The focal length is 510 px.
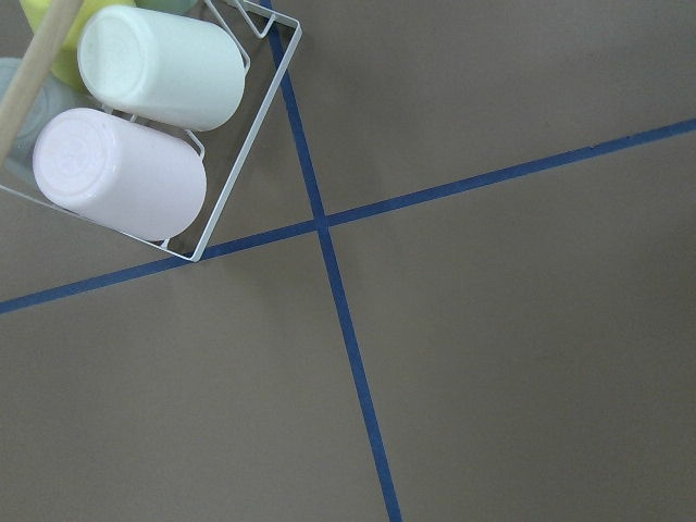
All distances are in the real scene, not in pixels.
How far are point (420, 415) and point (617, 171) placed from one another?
0.846 feet

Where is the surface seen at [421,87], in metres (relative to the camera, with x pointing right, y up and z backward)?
(0.063, 0.152, -0.435)

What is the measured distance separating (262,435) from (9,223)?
11.51 inches

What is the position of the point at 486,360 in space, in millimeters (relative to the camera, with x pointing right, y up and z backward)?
(111, -78, -408)

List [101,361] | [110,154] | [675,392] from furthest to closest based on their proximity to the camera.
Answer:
[101,361], [675,392], [110,154]

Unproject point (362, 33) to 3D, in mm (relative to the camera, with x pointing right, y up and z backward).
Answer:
(12, 202, -443)

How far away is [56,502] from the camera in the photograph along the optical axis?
0.420 meters

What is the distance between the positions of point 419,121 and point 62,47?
0.266m

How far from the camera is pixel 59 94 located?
0.979 feet

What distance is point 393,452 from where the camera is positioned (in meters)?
0.406

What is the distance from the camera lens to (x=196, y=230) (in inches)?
17.02

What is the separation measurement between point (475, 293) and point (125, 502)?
33.6 cm

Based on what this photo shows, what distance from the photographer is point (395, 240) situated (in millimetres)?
423

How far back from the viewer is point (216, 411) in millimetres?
418

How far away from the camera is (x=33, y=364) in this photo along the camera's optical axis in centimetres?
43.3

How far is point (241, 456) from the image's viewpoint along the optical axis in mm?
413

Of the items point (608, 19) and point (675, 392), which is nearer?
point (675, 392)

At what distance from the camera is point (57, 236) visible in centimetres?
44.3

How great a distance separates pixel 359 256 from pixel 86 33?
24.4cm

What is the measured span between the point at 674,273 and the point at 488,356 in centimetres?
16.3

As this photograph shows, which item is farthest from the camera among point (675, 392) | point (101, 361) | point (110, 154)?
point (101, 361)

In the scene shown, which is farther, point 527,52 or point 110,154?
point 527,52
